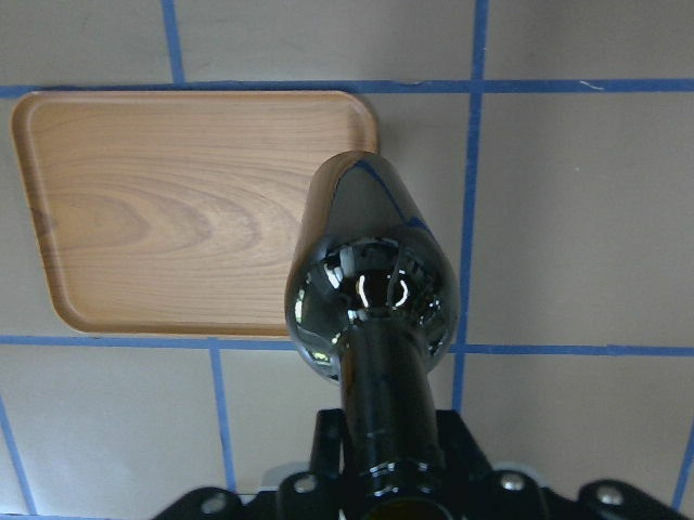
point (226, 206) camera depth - 45 cm
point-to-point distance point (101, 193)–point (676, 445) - 62 cm
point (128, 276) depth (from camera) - 48 cm
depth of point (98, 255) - 47 cm
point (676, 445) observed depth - 52 cm
